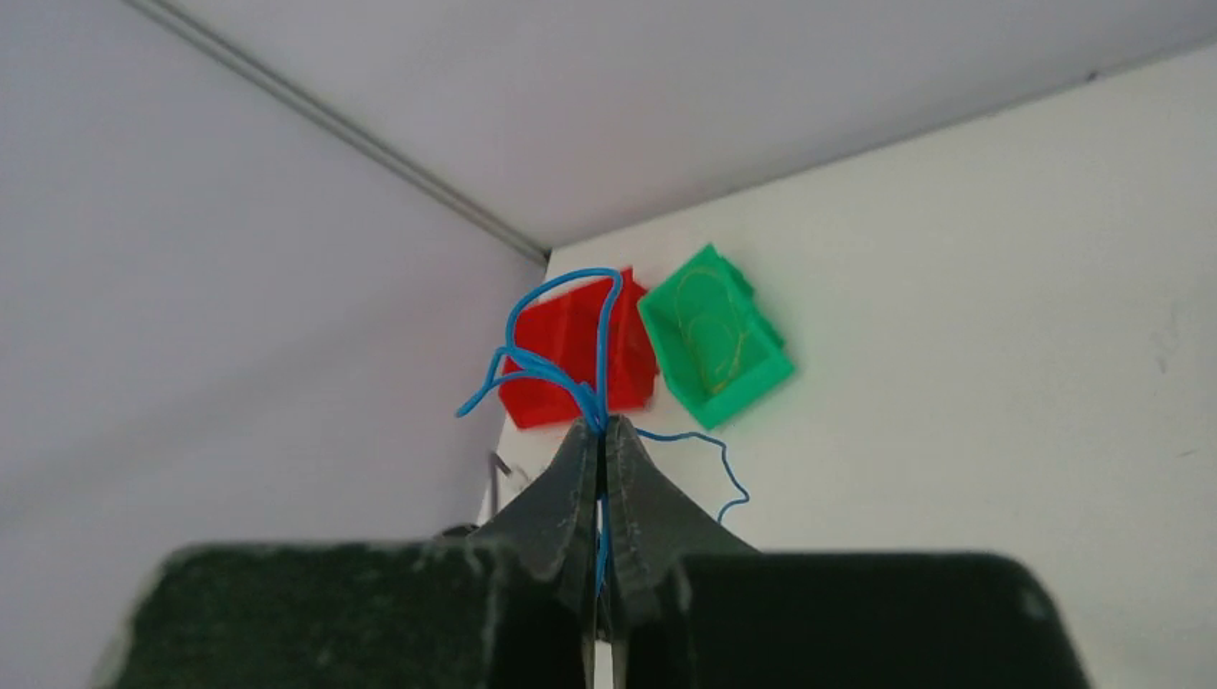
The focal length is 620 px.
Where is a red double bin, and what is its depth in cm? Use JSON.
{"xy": [556, 326], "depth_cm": 88.1}
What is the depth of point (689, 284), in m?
0.722
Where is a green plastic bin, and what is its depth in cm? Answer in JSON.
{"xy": [716, 343], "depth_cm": 72.4}
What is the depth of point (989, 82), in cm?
61.4
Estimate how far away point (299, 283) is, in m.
0.837
